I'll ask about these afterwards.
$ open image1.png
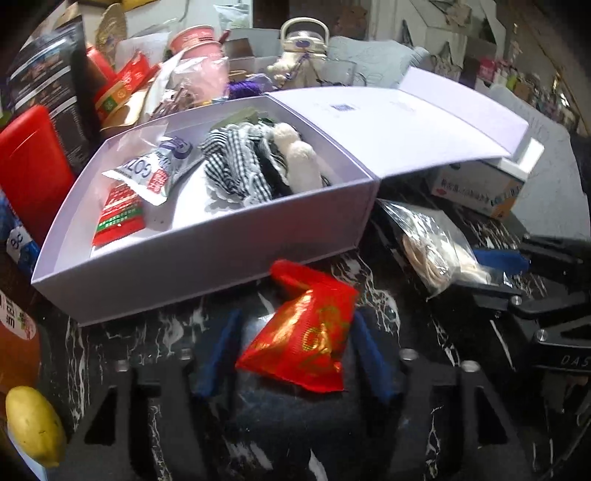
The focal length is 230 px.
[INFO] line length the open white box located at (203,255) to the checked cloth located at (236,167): 7cm
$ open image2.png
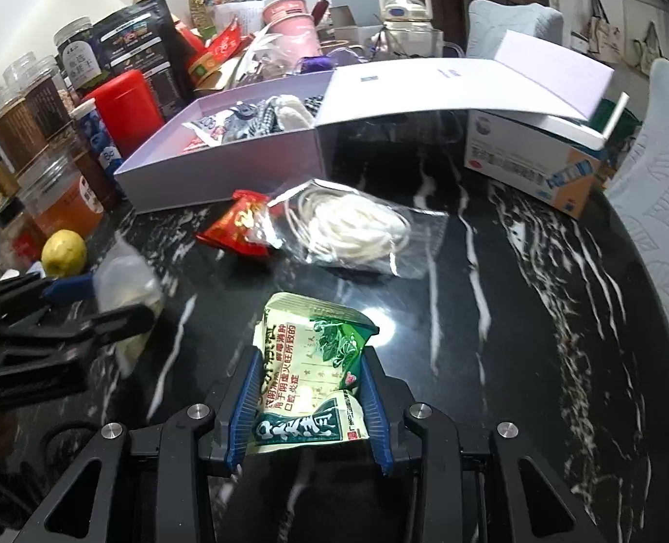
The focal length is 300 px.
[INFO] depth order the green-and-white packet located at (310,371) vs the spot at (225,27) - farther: The spot at (225,27)
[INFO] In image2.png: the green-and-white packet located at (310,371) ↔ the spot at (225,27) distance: 69cm
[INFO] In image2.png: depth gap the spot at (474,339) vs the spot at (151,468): 9cm
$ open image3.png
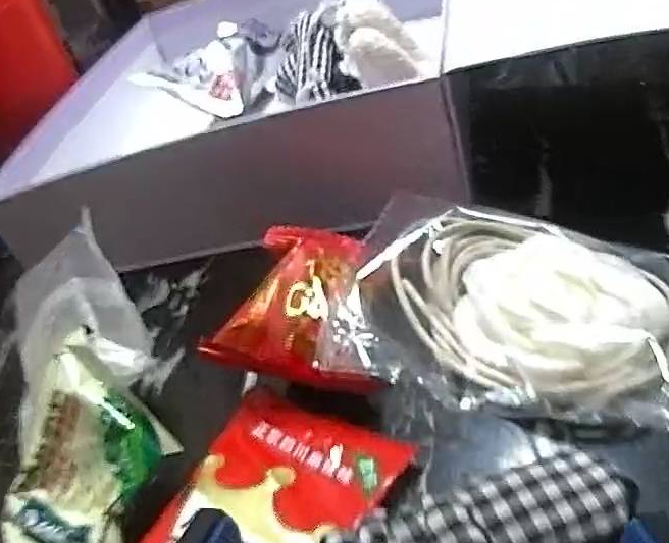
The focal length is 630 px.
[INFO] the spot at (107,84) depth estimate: 37cm
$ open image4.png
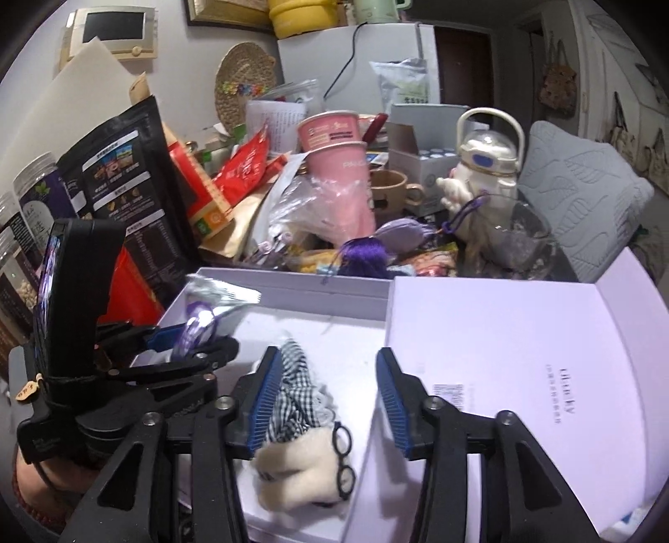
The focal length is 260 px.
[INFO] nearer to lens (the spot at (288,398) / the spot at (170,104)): The spot at (288,398)
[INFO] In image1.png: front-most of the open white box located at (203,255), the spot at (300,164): The open white box located at (203,255)
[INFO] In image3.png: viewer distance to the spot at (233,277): 25cm
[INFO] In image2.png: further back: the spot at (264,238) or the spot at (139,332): The spot at (264,238)
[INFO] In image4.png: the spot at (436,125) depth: 38cm
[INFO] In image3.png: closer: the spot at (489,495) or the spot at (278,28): The spot at (489,495)
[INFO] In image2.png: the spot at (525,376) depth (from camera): 13cm
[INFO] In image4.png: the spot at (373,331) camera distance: 25cm
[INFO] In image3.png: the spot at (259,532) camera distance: 15cm
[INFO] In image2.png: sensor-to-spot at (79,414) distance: 13cm
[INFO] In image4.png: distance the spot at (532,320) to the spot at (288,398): 19cm
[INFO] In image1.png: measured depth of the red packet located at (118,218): 16cm
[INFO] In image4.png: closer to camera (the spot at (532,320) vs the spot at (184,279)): The spot at (532,320)
